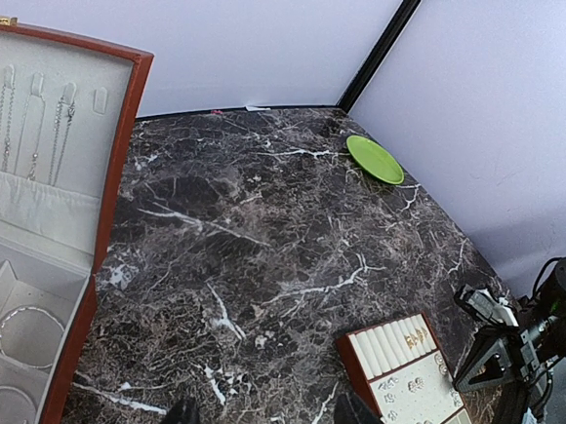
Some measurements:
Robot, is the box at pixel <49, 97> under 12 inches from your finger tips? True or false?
true
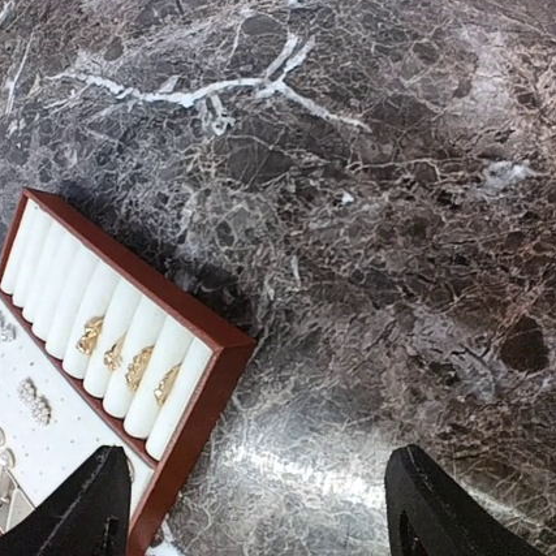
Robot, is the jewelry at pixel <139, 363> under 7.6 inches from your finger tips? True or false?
true
